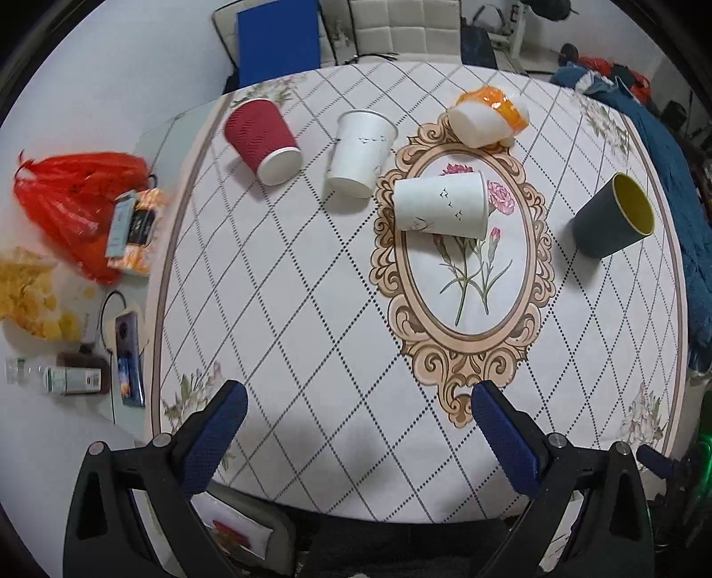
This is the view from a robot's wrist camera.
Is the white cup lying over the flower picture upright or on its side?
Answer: It is lying on its side.
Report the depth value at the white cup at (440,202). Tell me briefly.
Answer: 0.23 m, roughly.
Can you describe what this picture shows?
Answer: Two black and blue gripper jaws reach over a table with a patterned, flower-decorated cloth, on which several red, white and dark grey cups stand or lie, with bags and other household items around it.
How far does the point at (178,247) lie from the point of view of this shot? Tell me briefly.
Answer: 0.34 m.
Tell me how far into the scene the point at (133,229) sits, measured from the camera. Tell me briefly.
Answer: Depth: 0.31 m.
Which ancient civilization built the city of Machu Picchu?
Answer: The Inca civilization built Machu Picchu.
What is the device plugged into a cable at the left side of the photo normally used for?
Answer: Making calls and sending messages
